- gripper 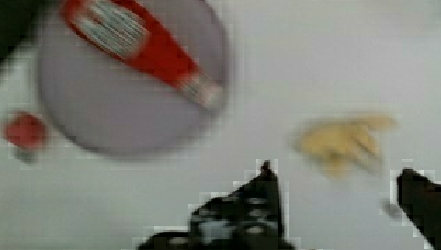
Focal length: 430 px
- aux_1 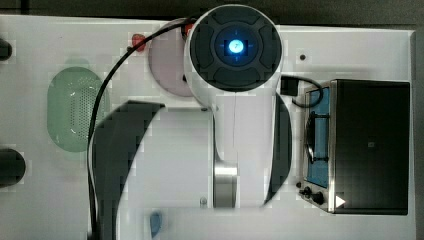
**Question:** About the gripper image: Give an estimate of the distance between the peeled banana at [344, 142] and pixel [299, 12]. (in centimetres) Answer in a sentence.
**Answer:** The actual distance between the peeled banana at [344, 142] and pixel [299, 12] is close to 19.0 centimetres.

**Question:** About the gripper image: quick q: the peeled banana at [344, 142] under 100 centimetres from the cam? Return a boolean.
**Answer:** true

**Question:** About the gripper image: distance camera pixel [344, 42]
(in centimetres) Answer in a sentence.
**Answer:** Pixel [344, 42] lies at roughly 58.2 centimetres from the camera.

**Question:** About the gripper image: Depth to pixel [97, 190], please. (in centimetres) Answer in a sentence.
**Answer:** The camera is separated from pixel [97, 190] by 61.0 centimetres.

